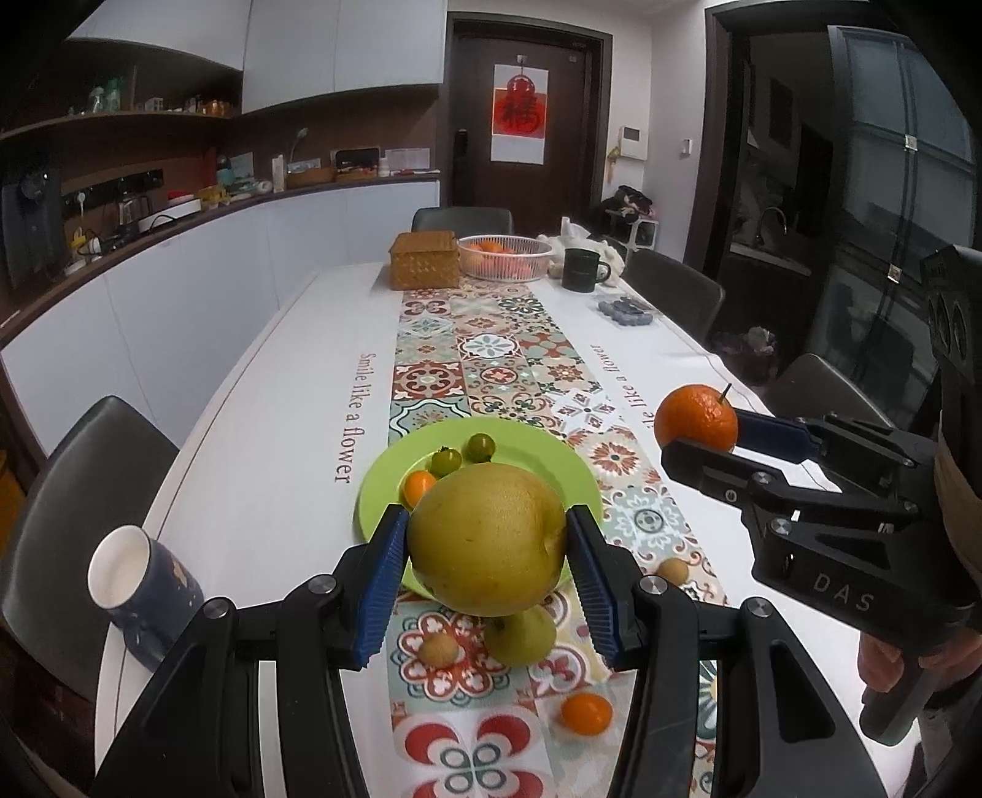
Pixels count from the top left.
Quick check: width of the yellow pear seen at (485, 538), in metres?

0.046 m

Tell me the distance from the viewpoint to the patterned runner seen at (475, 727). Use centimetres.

19.1 cm

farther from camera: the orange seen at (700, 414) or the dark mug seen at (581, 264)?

the dark mug

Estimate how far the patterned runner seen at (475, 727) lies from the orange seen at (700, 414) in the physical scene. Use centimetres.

23.6 cm

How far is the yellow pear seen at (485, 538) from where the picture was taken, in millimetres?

93 mm

